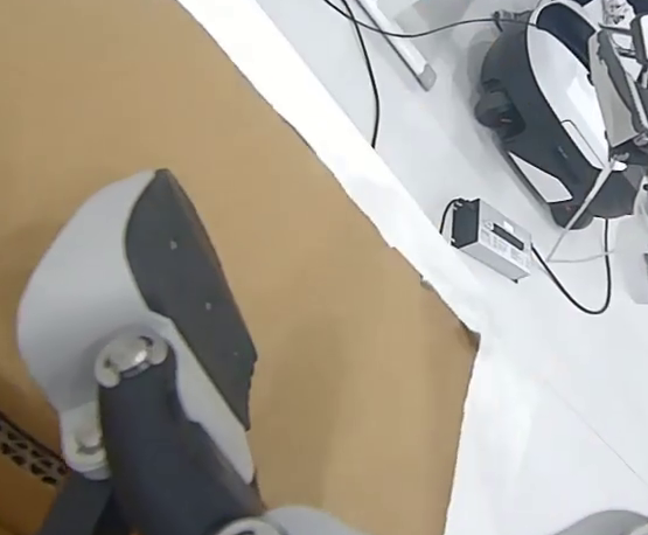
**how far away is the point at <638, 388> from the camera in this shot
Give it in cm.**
That's 185.7 cm.

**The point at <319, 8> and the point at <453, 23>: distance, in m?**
They're about 0.595 m apart.

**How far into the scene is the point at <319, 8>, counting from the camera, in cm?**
The depth is 135.5 cm.

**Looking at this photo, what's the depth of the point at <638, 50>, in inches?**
Maybe 13.1 in.

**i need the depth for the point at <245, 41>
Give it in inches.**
15.1 in from the camera.

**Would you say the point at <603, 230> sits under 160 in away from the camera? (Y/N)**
Y

